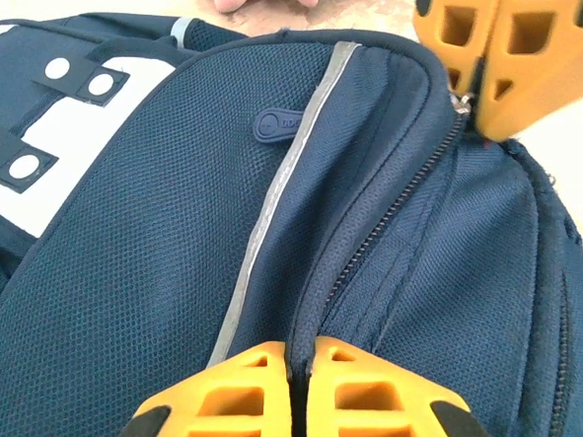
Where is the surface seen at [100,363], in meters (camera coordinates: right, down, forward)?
(-0.059, 0.045, 0.118)

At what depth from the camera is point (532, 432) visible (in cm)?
9.1

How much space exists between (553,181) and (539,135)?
0.047m

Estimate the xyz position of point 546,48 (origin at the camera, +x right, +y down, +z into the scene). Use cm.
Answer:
(6.5, -4.3, 9.7)

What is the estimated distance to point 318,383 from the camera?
2.71 inches

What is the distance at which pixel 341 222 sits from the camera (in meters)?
0.093

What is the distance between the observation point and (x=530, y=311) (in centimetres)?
10.3

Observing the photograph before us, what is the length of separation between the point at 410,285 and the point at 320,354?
0.039m

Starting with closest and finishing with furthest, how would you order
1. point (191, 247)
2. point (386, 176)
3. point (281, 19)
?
point (386, 176) → point (191, 247) → point (281, 19)

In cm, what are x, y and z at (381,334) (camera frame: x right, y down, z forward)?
(2.4, 3.1, 10.2)

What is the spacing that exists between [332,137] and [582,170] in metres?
0.277

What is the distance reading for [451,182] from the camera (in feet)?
0.380

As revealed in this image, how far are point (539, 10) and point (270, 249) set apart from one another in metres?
0.093

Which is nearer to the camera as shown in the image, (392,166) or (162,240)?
(392,166)

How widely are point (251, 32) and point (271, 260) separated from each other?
1.115 feet

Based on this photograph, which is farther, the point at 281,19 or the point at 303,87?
the point at 281,19

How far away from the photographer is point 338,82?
4.85 inches

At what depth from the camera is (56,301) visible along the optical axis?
12.7 cm

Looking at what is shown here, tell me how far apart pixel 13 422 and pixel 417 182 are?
5.39 inches

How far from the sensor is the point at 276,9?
403 millimetres

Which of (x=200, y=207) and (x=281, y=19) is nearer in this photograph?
(x=200, y=207)

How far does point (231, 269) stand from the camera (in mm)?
125

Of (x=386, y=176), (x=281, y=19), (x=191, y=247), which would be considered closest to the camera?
(x=386, y=176)
